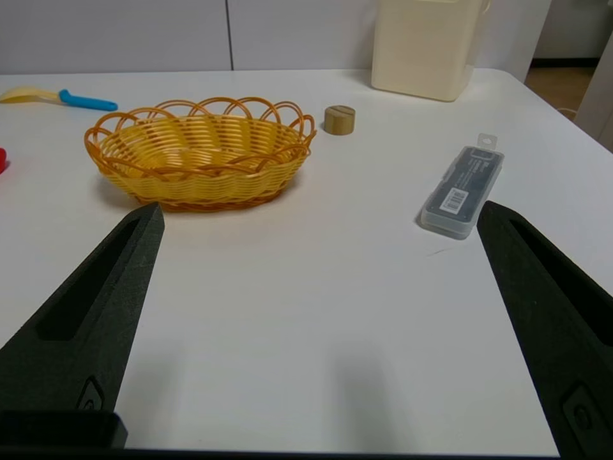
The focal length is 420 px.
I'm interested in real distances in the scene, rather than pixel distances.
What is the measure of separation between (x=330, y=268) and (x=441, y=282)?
0.234 feet

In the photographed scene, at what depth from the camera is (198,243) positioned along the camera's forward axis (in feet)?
0.97

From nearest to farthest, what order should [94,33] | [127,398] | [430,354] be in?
1. [127,398]
2. [430,354]
3. [94,33]

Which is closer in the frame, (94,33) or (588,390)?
(588,390)

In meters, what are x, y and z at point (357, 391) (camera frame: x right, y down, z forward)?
(0.025, 0.080, 0.206)

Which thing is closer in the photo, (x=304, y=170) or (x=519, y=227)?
(x=519, y=227)

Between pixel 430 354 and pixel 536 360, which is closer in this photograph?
pixel 536 360

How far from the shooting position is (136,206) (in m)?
0.33

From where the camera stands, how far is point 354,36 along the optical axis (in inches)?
23.29

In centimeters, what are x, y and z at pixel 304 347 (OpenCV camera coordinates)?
(-0.2, 6.5, 22.7)

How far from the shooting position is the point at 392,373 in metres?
0.21

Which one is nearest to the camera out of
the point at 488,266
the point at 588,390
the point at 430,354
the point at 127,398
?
the point at 588,390

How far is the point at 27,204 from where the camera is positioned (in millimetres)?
331

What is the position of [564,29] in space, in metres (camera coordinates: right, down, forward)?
(1.762, -1.375, 2.922)

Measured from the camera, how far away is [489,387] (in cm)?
21.0

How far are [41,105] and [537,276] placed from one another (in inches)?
23.23

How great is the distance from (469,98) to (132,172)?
0.41 meters

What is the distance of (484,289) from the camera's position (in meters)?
0.26

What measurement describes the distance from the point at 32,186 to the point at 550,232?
1.401 feet

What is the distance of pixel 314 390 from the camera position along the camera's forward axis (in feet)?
0.68

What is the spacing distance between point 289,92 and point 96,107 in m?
0.24

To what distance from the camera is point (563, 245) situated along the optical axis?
30.1 centimetres

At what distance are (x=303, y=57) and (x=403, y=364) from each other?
0.51 m
